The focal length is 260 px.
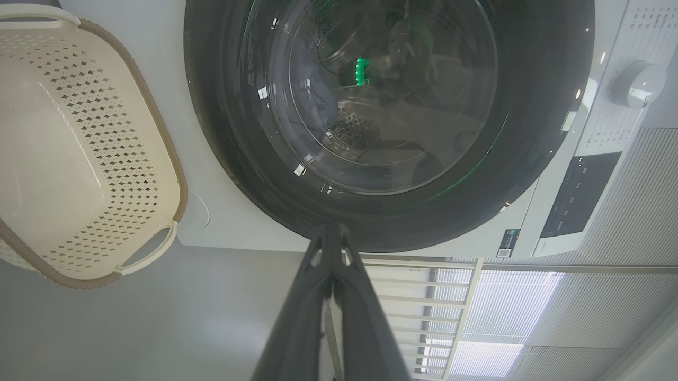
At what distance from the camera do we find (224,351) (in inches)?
27.61

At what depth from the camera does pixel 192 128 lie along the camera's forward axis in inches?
15.40

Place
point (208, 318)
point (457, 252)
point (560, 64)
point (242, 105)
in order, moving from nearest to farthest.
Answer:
point (560, 64)
point (242, 105)
point (457, 252)
point (208, 318)

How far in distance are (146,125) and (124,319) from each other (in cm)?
33.4

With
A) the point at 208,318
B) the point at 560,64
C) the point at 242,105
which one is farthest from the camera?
the point at 208,318

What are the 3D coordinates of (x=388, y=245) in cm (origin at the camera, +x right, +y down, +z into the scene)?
(7.7, 9.8, 40.7)

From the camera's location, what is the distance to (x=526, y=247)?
444 millimetres

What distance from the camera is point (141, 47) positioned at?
33.7 centimetres

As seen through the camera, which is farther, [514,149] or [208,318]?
[208,318]

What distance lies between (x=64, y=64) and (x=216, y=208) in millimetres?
286

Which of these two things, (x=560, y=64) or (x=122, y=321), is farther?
(x=122, y=321)

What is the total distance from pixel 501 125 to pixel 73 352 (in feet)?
2.16

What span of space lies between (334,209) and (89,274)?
0.32 metres

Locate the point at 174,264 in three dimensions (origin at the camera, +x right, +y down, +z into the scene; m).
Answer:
(-0.346, 0.171, 0.535)

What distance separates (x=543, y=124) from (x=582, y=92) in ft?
0.16

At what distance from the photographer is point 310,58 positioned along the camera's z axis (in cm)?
34.3

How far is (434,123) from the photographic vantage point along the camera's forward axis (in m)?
0.35

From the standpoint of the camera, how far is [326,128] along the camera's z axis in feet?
1.27

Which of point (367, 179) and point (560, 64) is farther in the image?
point (367, 179)

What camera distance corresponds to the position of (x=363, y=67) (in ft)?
1.10

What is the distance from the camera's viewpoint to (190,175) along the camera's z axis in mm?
439

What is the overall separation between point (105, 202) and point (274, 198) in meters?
0.30

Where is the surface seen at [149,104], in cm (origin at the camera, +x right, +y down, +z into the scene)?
(-26.8, -11.2, 35.7)
